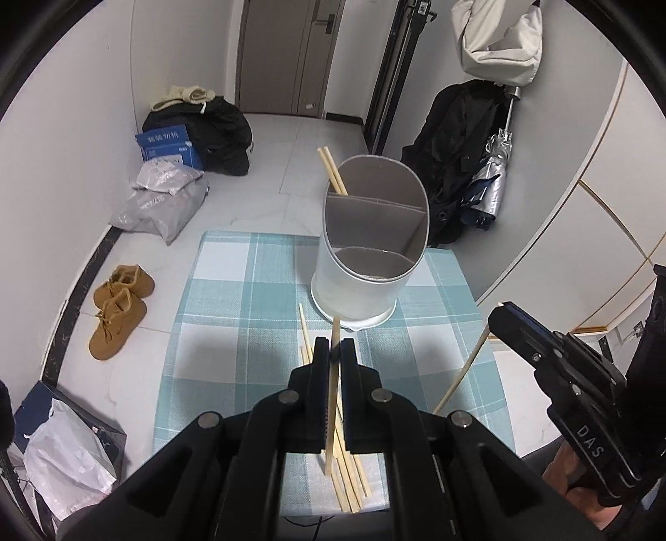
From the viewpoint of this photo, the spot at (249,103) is 193 centimetres away.
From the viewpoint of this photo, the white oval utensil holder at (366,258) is 25 centimetres away.
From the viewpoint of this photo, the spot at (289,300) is 33 centimetres away.
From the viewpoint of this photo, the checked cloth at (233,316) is 30 centimetres away.
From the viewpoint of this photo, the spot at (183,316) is 28 centimetres away.
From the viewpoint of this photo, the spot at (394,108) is 79 centimetres away.
